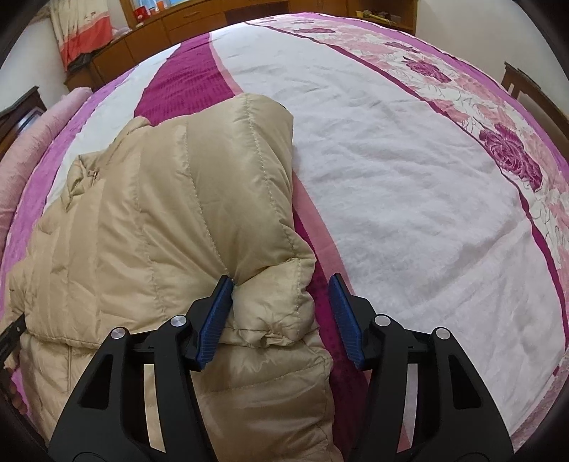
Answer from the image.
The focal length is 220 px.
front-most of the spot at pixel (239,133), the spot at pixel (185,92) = spot at pixel (239,133)
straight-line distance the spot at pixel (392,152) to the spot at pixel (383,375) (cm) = 16.3
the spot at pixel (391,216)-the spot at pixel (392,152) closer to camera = spot at pixel (391,216)
